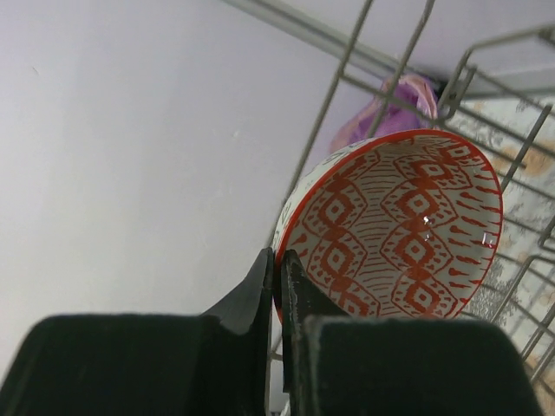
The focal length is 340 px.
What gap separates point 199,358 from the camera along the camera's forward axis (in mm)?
32

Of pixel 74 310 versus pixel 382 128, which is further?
pixel 74 310

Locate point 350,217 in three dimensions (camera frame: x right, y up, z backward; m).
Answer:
(0.035, -0.003, -0.171)

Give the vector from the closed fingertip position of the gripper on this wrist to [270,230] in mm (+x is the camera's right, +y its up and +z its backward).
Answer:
(-17, -16, -478)

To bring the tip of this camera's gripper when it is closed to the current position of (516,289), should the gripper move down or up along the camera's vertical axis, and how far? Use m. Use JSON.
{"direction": "down", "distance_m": 0.053}

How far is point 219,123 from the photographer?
0.561 metres

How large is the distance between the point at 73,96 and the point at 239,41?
0.890 feet

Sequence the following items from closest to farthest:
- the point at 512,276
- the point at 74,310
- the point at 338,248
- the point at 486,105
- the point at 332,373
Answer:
1. the point at 332,373
2. the point at 338,248
3. the point at 512,276
4. the point at 486,105
5. the point at 74,310

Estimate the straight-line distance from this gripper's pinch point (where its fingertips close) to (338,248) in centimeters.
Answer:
4.0

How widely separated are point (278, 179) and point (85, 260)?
1.214 feet

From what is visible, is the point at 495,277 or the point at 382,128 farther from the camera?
the point at 382,128

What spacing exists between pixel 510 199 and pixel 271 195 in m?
0.364

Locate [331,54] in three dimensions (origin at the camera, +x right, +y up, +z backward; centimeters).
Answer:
(8.4, 25.8, -55.2)

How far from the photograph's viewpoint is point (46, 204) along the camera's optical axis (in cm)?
55.7

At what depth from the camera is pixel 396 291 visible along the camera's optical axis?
184 mm

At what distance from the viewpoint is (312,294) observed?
0.092 meters

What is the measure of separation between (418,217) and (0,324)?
2.441ft

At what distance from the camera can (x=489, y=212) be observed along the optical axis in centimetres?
16.6

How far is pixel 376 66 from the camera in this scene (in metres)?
0.555

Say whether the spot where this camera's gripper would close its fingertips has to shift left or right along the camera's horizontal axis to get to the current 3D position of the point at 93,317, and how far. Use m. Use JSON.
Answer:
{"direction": "left", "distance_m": 0.019}

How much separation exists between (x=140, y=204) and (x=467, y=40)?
525 mm

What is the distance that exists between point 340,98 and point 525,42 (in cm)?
28.5

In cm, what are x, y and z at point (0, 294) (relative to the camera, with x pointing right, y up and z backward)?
(-49.1, -14.4, -58.8)

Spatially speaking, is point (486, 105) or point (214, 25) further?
point (214, 25)

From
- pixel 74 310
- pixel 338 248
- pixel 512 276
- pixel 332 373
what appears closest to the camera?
pixel 332 373

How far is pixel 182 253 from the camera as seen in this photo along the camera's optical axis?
617mm

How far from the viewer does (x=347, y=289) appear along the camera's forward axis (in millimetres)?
181
